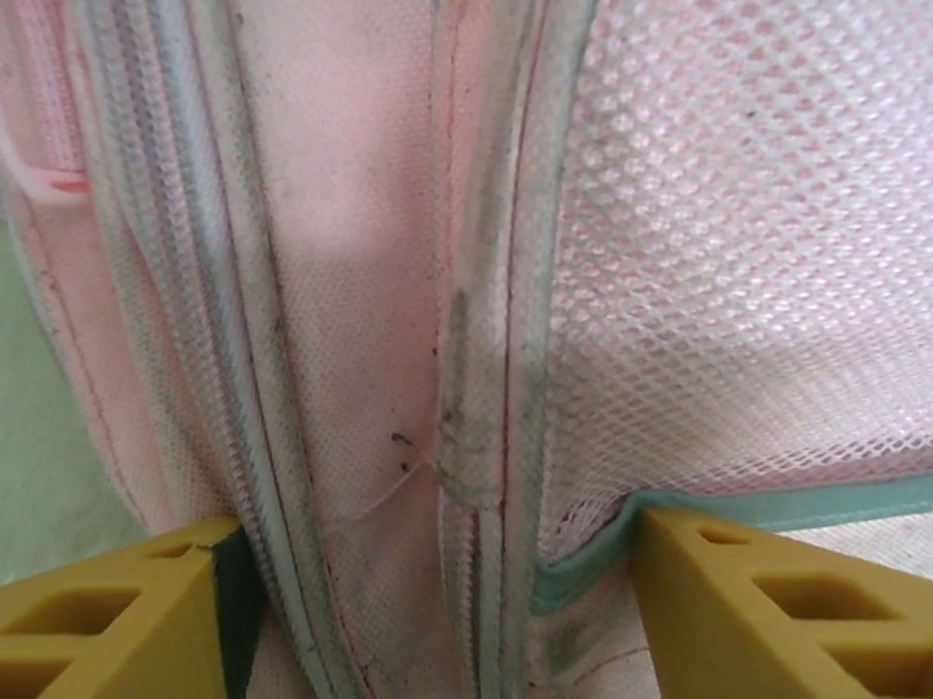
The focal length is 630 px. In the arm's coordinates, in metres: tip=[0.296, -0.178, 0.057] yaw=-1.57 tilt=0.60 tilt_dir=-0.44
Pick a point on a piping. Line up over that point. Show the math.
Piping: at (481, 333)
Where the gripper would land: (448, 548)
Error right in the image: about -0.001 m
Error up in the image: about 0.031 m
Image right, in the arm's axes = (cos(yaw), sin(yaw)) = (cos(-1.57), sin(-1.57)) = (0.001, -1.000)
Image up, in the arm's axes = (-sin(yaw), cos(yaw)) = (1.000, 0.001)
Move = error right * image right + error up * image up = -0.001 * (0.001, -1.000) + 0.031 * (1.000, 0.001) = (0.031, 0.001) m
Goal = tip + move = (0.296, -0.178) + (0.031, 0.001) = (0.327, -0.177) m
Length of the move = sqrt(0.031^2 + 0.001^2) = 0.031 m
Lined up to begin with (within 0.02 m)? 0.031 >= 0.02, so no
